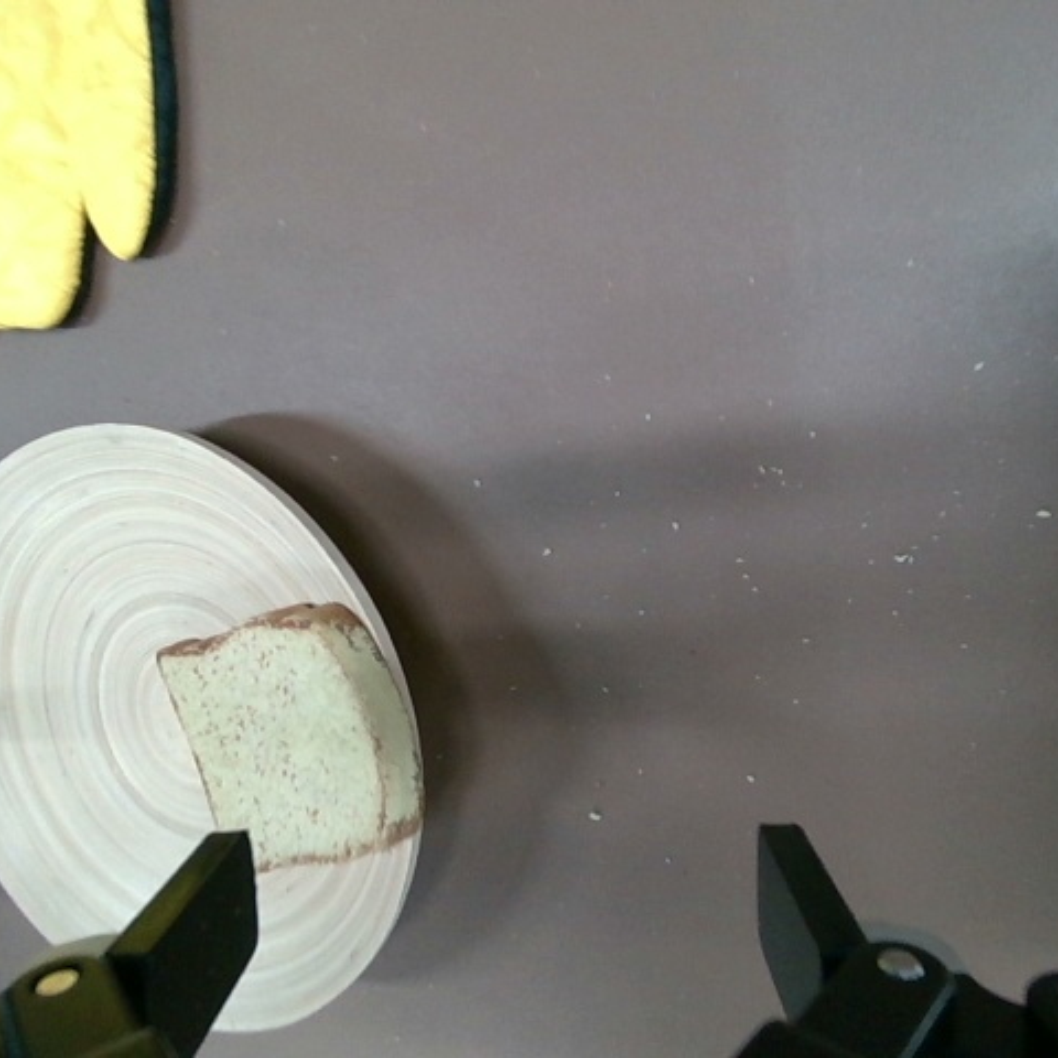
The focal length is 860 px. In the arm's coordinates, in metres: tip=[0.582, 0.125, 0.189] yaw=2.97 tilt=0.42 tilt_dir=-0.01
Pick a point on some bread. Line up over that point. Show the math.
Bread: at (289, 706)
Where the gripper would land: (728, 600)
Gap right in the image ≈ -0.183 m
Gap up in the image ≈ -0.054 m
Image right, in the arm's axes = (cos(yaw), sin(yaw)) = (cos(2.97), sin(2.97)) = (-0.985, 0.171)
Image up, in the arm's axes = (-sin(yaw), cos(yaw)) = (-0.171, -0.985)
Move = gap right × image right + gap up × image up = -0.183 × (-0.985, 0.171) + (-0.054) × (-0.171, -0.985) = (0.189, 0.022) m
Target = tip + move = (0.582, 0.125) + (0.189, 0.022) = (0.771, 0.147) m
Length of the move = √(0.189² + 0.022²) = 0.190 m
Lined up to begin with (within 0.02 m)? 0.190 ≥ 0.02, so no
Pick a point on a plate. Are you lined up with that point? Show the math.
Plate: at (109, 545)
Where the gripper would land: (728, 600)
Gap right in the image ≈ -0.318 m
Gap up in the image ≈ 0.005 m
Image right, in the arm's axes = (cos(yaw), sin(yaw)) = (cos(2.97), sin(2.97)) = (-0.985, 0.171)
Image up, in the arm's axes = (-sin(yaw), cos(yaw)) = (-0.171, -0.985)
Move = gap right × image right + gap up × image up = -0.318 × (-0.985, 0.171) + 0.005 × (-0.171, -0.985) = (0.312, -0.059) m
Target = tip + move = (0.582, 0.125) + (0.312, -0.059) = (0.894, 0.066) m
Length of the move = √(0.312² + (-0.059)²) = 0.318 m
Lined up (within 0.02 m)? 0.318 ≥ 0.02, so no
